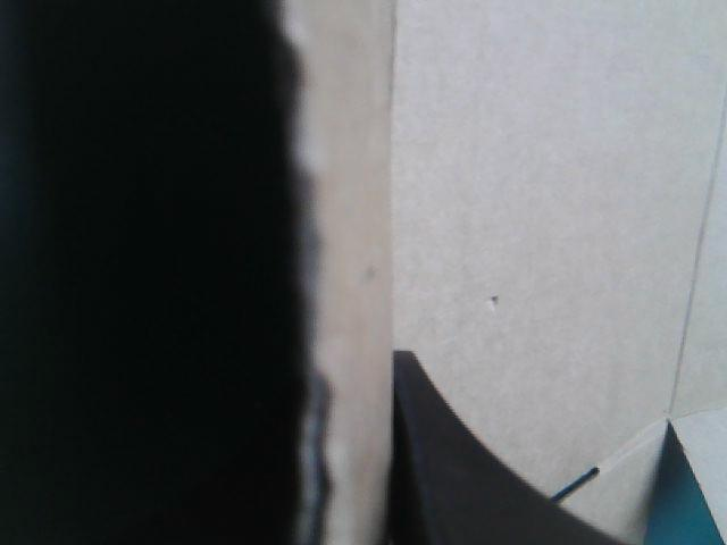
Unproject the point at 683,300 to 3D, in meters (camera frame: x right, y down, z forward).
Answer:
(0.137, 0.024, 0.239)

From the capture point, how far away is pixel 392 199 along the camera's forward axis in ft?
0.44

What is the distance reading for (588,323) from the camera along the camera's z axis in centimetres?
19.9

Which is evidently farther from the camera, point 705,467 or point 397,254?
point 705,467

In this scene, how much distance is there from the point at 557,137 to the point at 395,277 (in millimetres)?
68

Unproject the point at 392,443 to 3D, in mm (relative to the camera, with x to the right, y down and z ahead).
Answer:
(5, 31, 87)

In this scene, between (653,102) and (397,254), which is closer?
(397,254)

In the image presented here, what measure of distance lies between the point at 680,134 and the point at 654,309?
0.07 metres

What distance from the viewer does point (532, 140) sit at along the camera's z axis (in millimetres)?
159

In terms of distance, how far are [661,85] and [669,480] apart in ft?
0.61

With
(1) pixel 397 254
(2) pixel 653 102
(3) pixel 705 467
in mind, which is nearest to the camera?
(1) pixel 397 254

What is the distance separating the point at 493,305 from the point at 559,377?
0.166ft

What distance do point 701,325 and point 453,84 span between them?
0.631ft

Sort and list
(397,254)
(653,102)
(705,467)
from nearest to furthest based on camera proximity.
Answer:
(397,254) → (653,102) → (705,467)

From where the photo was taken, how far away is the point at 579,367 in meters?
0.20

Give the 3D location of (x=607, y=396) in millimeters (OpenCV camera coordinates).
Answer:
(96, 59, 219)

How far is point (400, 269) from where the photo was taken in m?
0.14

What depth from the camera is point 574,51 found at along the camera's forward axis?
160 millimetres

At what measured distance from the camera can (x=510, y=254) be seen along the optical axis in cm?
16.5

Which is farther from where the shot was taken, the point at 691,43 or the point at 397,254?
the point at 691,43

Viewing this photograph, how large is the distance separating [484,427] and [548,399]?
0.105 ft

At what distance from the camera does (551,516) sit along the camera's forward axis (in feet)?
0.21

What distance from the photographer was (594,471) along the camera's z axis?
0.23 metres
